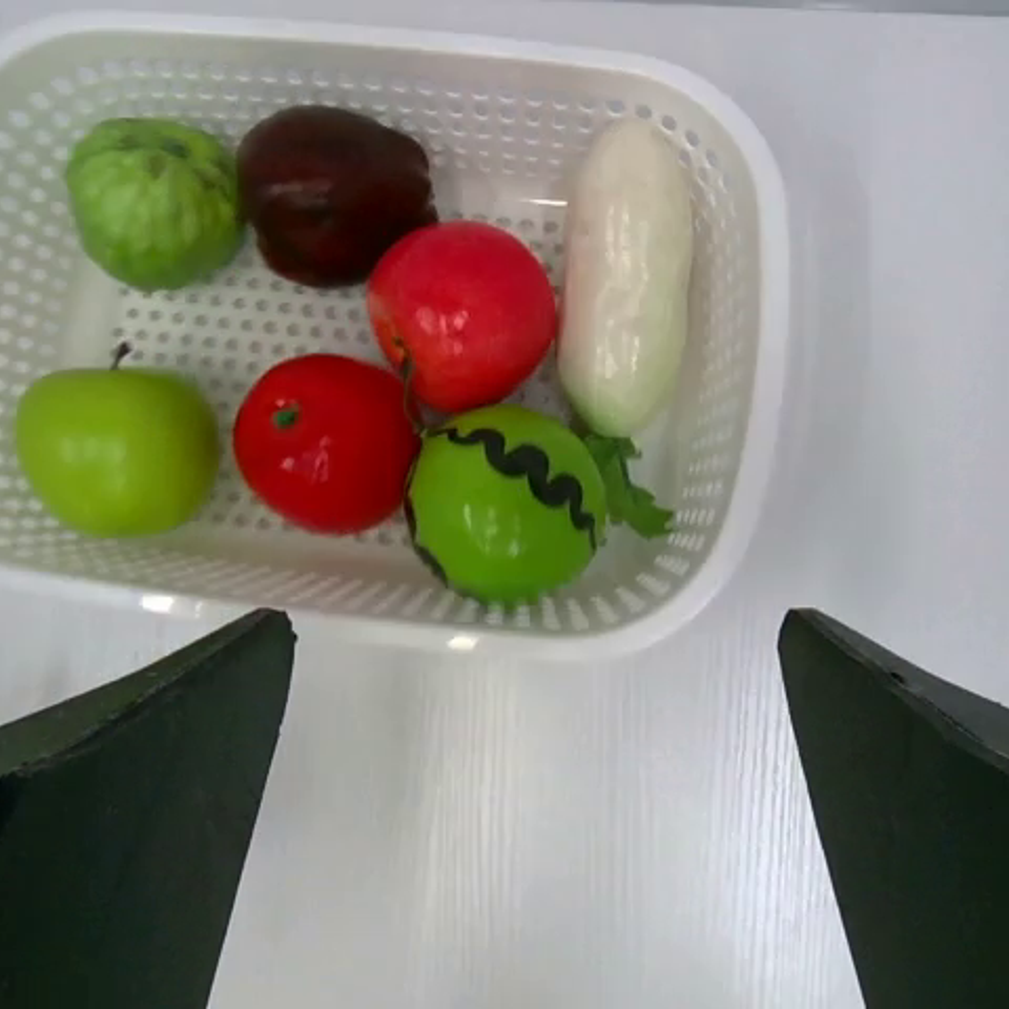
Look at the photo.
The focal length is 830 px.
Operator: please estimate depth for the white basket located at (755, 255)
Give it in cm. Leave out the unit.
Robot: 32.0
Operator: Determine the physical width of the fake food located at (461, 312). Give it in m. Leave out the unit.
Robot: 0.076
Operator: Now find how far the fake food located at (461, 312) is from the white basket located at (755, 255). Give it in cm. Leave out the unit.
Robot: 11.8
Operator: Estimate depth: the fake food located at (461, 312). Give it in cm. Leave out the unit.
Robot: 32.8
